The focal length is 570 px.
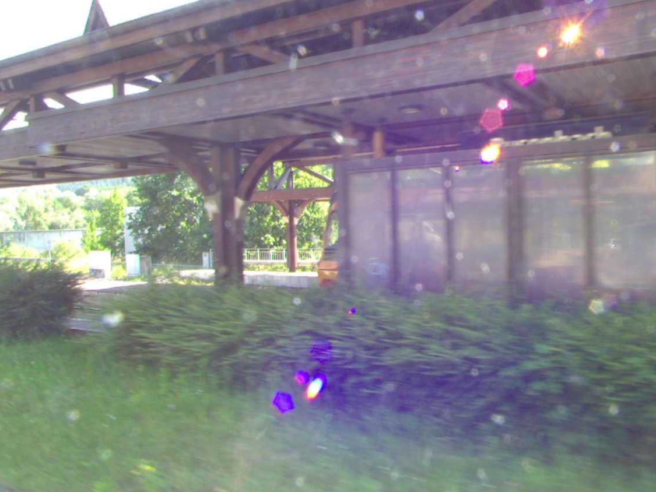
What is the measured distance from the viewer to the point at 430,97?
541 cm

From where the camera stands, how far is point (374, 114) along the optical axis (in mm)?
6302

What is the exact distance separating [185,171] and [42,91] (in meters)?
4.14

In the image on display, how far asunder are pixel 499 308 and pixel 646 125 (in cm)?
284

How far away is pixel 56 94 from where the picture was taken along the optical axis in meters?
11.4

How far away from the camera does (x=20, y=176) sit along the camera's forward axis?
519 inches

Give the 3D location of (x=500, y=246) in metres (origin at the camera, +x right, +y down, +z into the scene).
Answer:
(1.56, 0.01, 5.02)

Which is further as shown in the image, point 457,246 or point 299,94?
point 299,94

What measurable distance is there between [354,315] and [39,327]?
16.7ft

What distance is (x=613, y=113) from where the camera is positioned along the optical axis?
20.7 feet

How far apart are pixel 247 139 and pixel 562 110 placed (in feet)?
14.1

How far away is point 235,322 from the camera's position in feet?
17.3

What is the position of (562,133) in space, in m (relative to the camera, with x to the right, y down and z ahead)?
(2.49, -1.15, 5.80)

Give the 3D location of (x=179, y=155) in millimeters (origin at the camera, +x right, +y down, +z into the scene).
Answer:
(-2040, -1217, 8307)

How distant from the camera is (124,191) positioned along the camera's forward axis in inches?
2879

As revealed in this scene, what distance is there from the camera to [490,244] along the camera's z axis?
5.06 metres

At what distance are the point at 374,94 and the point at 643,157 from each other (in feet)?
7.62

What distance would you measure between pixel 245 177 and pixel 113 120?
220 cm

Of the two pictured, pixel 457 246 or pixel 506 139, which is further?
pixel 506 139

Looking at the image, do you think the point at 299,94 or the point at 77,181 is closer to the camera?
the point at 299,94

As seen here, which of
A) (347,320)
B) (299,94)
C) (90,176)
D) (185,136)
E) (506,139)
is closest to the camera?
(347,320)

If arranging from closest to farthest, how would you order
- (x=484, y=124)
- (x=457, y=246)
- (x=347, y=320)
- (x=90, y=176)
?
(x=347, y=320) < (x=457, y=246) < (x=484, y=124) < (x=90, y=176)

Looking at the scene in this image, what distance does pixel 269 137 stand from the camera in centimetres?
804
